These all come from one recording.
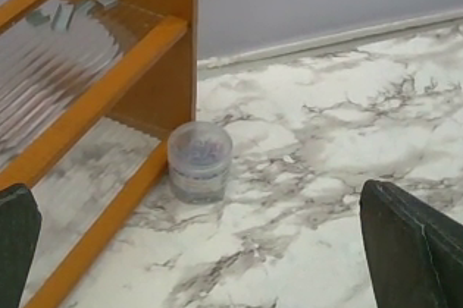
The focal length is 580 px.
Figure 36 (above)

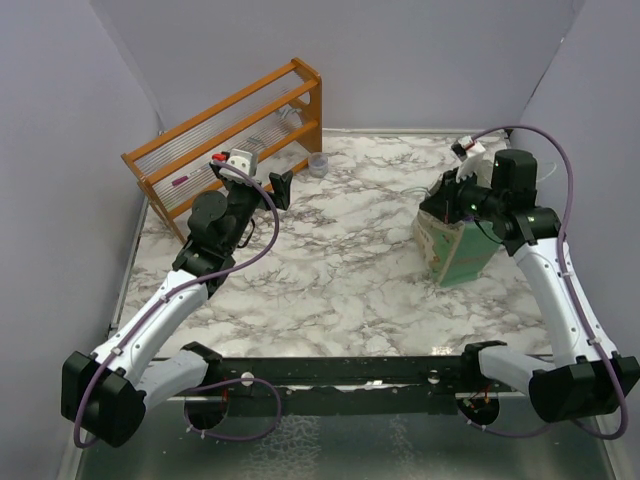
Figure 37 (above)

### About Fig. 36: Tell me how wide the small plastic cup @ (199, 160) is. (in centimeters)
5.6 cm wide.

